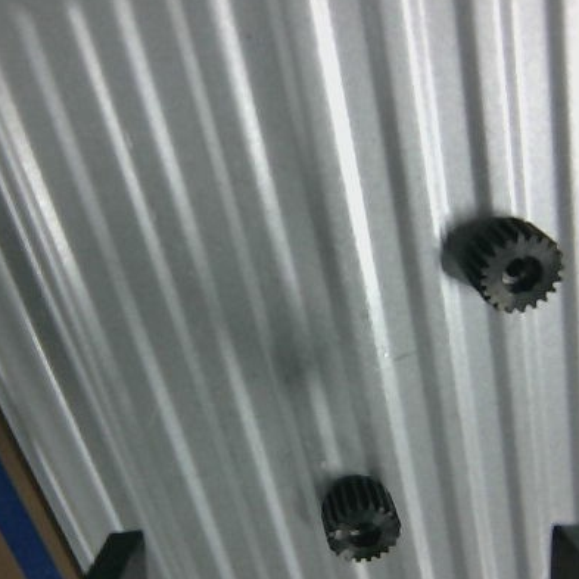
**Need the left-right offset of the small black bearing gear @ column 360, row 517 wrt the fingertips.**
Right by 0.006 m

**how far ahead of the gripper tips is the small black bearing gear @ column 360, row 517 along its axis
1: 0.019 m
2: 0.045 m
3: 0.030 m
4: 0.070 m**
3

